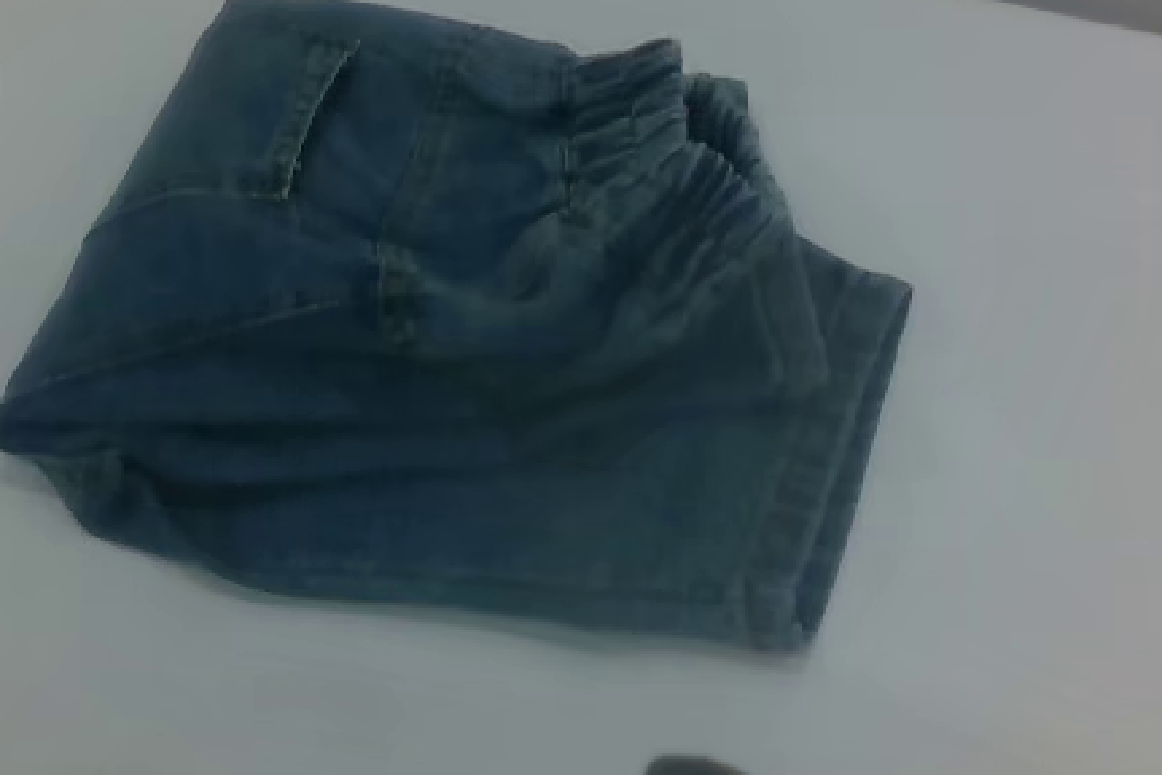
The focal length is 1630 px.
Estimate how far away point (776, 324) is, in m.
0.57
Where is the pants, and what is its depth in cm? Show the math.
Pixel: (453, 391)
Edges: (74, 268), (891, 370)
Span in pixels = √((891 − 74)² + (370 − 268)²) = 823 px
Physical span ≈ 28.7 cm
Distance from the camera = focal length × physical span ÷ span in pixels = 1630 × 28.7 ÷ 823 = 56.8 cm
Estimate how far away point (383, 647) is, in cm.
51.6
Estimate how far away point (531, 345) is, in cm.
50.4
